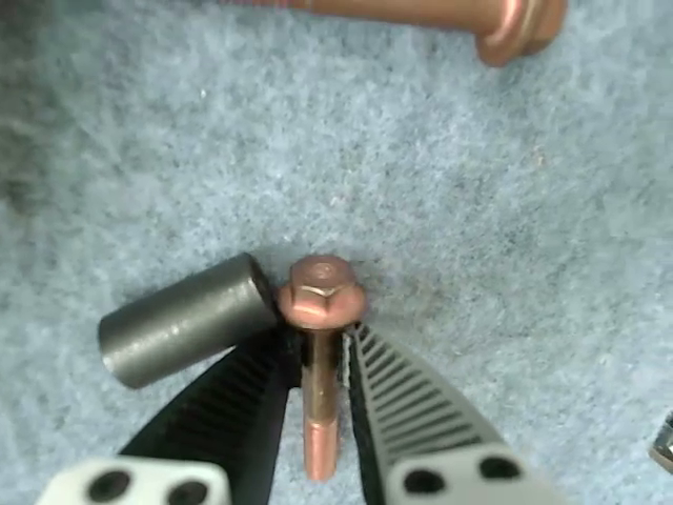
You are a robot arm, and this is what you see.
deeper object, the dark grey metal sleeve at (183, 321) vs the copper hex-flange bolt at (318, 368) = The copper hex-flange bolt.
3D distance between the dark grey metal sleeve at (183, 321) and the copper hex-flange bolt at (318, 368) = 4 cm.
